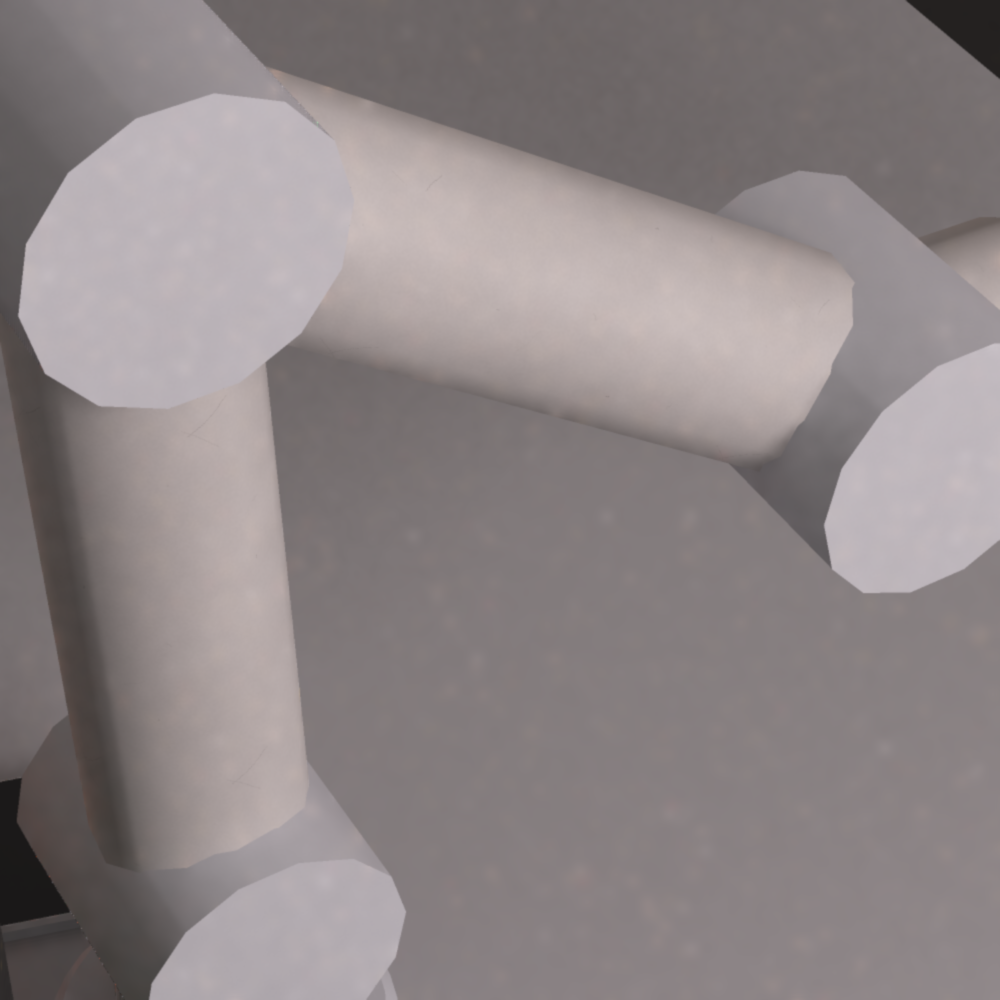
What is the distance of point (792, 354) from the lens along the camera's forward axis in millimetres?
805

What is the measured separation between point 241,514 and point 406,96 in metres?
0.677

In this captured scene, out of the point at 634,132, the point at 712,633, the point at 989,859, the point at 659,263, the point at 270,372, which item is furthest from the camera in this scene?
the point at 634,132

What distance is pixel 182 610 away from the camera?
2.577 ft

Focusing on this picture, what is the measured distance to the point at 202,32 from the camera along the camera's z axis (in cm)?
69.6

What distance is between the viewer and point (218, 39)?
0.696 metres

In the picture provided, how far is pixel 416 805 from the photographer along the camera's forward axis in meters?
1.073

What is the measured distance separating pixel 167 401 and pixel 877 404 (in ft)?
0.672

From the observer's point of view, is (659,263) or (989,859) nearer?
(659,263)

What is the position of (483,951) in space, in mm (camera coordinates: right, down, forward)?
(-6, 159, 1022)

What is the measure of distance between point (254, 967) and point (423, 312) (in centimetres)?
23.3

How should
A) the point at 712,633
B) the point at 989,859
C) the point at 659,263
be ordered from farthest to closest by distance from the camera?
the point at 712,633 > the point at 989,859 > the point at 659,263

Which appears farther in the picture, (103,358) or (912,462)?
(912,462)

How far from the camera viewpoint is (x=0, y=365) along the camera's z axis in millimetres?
1265

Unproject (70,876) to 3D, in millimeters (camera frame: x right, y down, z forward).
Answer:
(-132, 116, 890)

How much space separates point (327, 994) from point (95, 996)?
105mm

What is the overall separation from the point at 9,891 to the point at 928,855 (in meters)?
0.332

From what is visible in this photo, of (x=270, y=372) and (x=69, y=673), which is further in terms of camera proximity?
(x=270, y=372)

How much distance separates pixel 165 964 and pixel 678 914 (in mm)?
248

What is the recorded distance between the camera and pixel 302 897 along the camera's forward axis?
2.827 ft

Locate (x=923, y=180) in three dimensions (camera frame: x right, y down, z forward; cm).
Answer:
(20.0, -15.1, 136.9)

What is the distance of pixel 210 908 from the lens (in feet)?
2.769

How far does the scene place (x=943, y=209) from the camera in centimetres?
135.2
